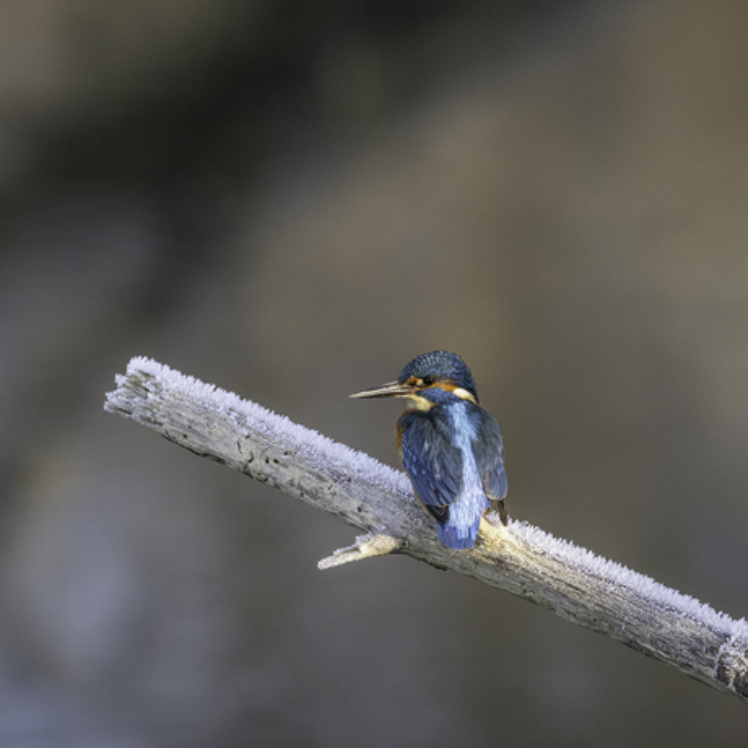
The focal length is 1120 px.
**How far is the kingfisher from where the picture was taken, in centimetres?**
~66.8 centimeters

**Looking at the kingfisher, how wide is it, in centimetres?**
~6.1 centimeters

